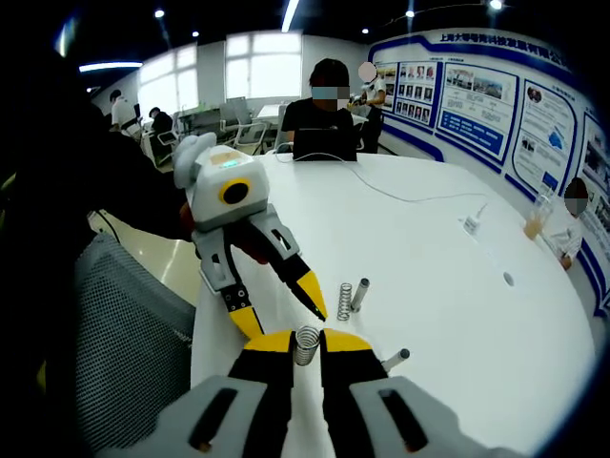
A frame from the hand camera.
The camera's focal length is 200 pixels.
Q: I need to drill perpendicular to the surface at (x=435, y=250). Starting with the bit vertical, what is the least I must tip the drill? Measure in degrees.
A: 0
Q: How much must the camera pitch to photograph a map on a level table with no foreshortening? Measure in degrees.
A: 52
